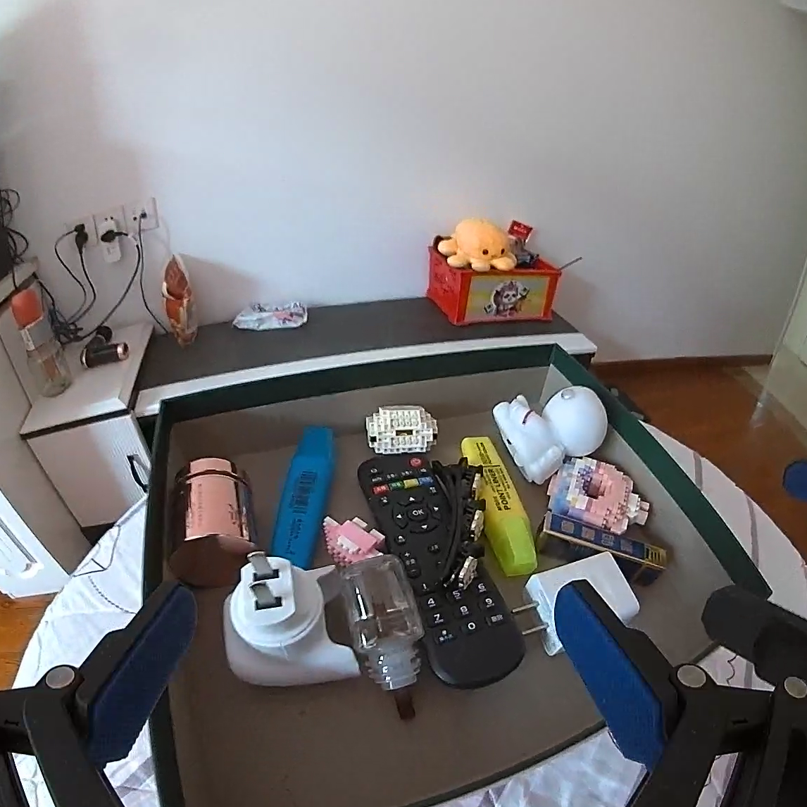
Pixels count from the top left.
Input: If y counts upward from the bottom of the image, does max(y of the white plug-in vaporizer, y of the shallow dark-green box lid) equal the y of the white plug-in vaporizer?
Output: yes
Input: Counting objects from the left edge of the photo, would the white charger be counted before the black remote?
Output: no
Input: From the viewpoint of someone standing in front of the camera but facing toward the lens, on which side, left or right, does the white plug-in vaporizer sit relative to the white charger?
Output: right
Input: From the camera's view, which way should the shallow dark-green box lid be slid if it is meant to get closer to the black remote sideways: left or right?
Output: right
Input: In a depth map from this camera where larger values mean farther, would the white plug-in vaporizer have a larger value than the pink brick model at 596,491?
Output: no
